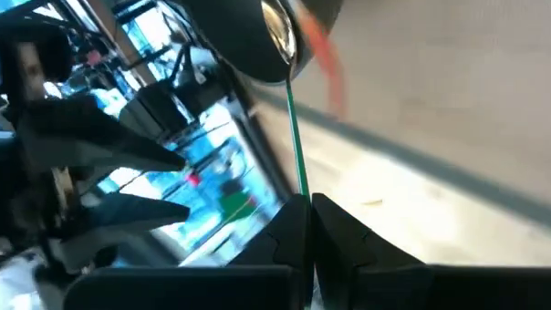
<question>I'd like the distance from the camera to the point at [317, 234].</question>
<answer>roughly 88 mm</answer>
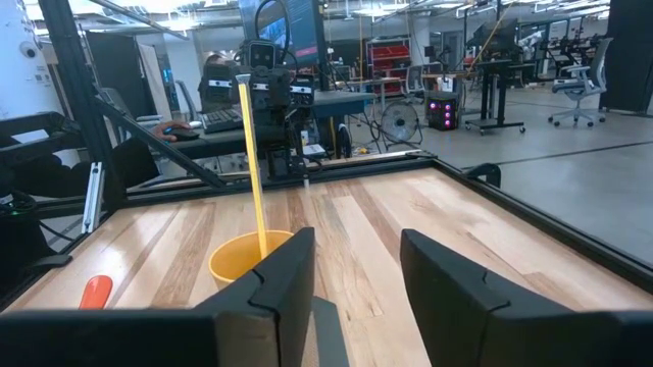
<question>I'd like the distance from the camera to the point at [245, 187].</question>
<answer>roughly 751 mm</answer>
